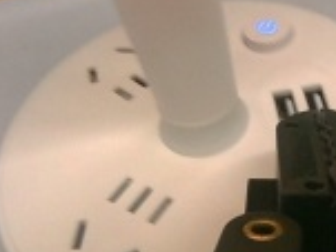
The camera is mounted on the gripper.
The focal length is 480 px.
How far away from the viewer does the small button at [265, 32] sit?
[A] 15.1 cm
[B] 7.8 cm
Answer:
A
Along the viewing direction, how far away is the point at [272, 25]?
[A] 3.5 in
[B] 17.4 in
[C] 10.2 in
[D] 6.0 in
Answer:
D
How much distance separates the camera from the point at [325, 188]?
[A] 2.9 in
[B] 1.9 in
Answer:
A
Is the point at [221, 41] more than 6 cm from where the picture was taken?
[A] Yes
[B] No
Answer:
A
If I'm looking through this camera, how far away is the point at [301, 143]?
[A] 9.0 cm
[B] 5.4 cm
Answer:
A
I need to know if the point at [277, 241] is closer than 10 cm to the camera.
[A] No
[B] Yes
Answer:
B
